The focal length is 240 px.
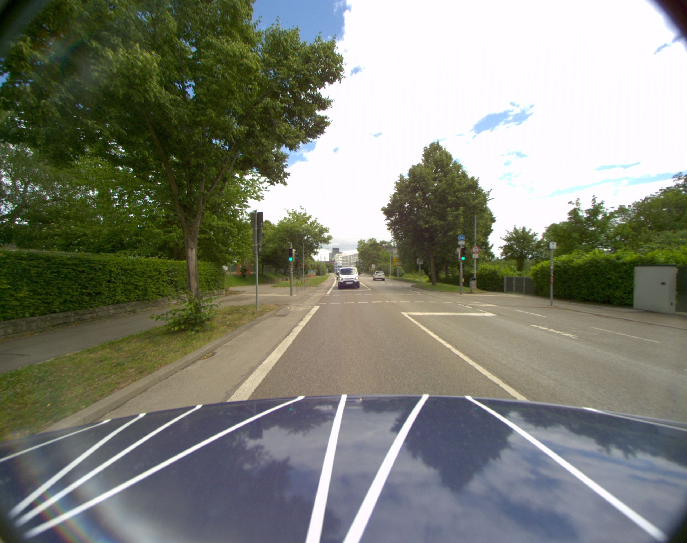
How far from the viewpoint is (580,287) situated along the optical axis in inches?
517

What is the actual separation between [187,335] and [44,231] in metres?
15.7

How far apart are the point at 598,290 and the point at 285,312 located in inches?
578

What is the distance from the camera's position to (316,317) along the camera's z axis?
9090mm

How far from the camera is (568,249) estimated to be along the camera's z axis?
32.7 m

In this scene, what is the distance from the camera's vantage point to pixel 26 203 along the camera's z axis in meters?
12.9

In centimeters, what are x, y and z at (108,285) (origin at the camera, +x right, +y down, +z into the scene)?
(-763, 38, 778)

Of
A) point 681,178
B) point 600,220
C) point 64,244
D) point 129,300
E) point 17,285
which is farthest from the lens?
point 681,178

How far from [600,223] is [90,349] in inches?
1850

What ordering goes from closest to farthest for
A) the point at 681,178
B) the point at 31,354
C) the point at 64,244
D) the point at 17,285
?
the point at 31,354
the point at 17,285
the point at 64,244
the point at 681,178

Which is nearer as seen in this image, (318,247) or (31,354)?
(31,354)

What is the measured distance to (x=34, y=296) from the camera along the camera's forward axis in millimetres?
5959

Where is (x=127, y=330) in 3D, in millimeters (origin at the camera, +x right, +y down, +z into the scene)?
(-6344, 1635, 7039)

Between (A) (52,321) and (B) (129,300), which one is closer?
(A) (52,321)

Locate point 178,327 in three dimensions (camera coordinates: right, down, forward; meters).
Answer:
(-4.18, 1.35, 6.05)

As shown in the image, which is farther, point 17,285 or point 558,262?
point 558,262

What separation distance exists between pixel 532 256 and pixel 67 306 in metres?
61.0

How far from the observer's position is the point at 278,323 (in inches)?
324

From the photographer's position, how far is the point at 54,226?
14.1 meters

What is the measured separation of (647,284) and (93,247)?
26836 mm

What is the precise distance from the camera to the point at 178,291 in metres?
11.0

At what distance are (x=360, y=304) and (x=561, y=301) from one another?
11.9 meters

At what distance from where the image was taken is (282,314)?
32.2ft
